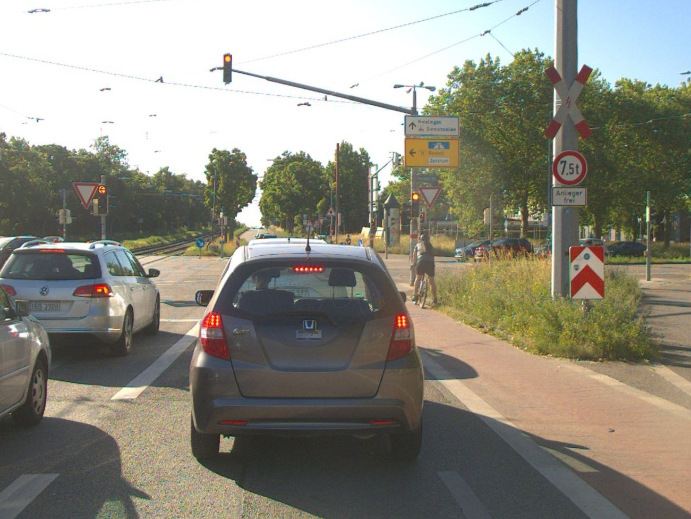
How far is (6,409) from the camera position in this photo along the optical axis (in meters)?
6.23

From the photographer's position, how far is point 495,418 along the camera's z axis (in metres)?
7.78

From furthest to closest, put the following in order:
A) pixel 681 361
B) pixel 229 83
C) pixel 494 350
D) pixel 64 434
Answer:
pixel 229 83
pixel 494 350
pixel 681 361
pixel 64 434

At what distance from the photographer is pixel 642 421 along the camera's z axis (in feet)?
25.5

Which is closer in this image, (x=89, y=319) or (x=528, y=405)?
(x=528, y=405)

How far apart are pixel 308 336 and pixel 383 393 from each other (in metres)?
0.62

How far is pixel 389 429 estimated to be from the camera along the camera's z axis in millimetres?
5757

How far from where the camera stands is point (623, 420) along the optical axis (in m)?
7.77

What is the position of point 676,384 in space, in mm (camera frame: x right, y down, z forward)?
(3799, 1365, 10008)

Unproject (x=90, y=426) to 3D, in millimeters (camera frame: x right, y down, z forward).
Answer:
(-2125, 1325, 7096)

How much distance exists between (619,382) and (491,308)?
560 cm

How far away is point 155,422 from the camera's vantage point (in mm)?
7362

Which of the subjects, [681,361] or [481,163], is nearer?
[681,361]

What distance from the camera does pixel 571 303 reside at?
14.6 metres

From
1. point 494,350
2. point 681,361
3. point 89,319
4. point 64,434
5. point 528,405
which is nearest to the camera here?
point 64,434

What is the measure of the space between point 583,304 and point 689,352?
3221mm

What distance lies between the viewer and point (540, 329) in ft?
43.3

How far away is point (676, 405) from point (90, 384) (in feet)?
19.9

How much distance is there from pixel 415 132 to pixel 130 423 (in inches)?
937

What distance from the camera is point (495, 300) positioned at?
1624cm

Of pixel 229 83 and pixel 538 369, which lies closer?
pixel 538 369

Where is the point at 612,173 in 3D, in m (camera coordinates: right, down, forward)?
(23.55, -7.29, 76.32)

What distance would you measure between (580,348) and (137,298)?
21.0 feet
